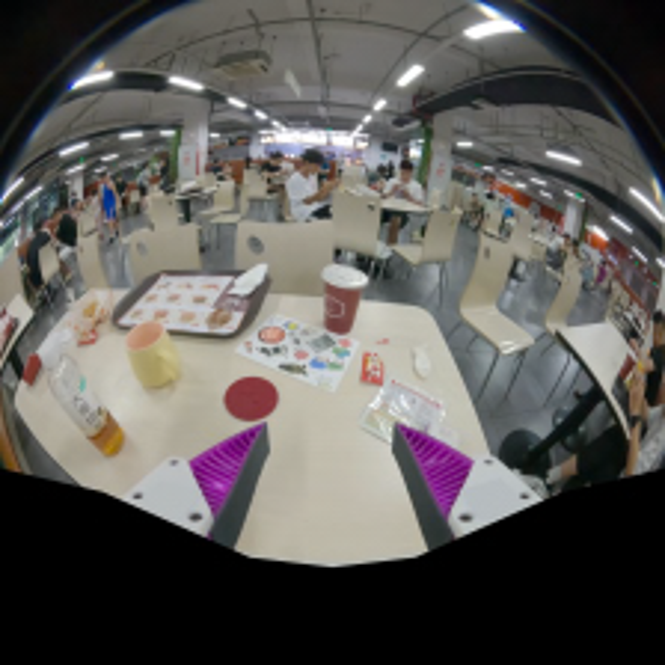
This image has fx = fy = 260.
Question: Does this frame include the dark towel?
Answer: nope

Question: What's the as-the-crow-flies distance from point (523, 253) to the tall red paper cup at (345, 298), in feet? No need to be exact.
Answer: 12

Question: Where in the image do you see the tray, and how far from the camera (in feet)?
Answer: (188, 301), 2 ft

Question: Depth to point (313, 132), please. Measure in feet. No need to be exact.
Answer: 20

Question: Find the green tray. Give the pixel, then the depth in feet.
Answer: not in the image

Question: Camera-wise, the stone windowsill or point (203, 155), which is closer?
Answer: can't see any stone windowsill

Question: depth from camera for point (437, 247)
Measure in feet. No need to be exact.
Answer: 6

